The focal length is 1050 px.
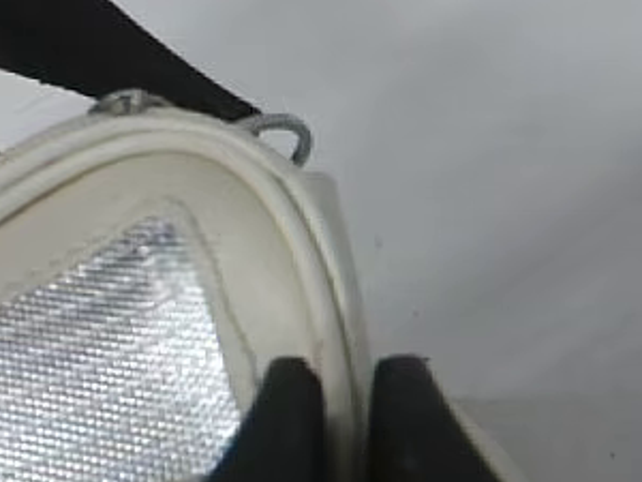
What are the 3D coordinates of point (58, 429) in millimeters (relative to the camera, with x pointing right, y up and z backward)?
(-36, -26, -146)

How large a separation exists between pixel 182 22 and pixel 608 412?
20.2 centimetres

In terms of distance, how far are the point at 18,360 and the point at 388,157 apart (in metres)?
0.162

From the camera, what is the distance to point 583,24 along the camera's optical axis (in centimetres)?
28.3

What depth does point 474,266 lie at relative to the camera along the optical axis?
0.870 ft

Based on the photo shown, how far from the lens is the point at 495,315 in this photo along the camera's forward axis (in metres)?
0.257

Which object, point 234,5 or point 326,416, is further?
point 234,5

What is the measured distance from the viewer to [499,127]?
0.280 meters

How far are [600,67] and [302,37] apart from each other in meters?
0.098

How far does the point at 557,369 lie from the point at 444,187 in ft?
0.199

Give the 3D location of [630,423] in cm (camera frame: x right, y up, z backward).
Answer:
(6.9, -4.1, -23.4)

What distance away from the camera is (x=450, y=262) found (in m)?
0.269

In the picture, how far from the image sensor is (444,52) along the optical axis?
30.1cm

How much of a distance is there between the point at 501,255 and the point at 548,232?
0.043 ft

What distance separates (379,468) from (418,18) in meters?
0.231

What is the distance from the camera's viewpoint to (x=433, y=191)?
11.04 inches

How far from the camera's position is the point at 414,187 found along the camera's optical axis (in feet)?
0.931

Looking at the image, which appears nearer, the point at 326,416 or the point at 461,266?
the point at 326,416

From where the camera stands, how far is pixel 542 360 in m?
0.248

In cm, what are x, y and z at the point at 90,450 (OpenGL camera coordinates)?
(-3.1, -2.8, -14.4)
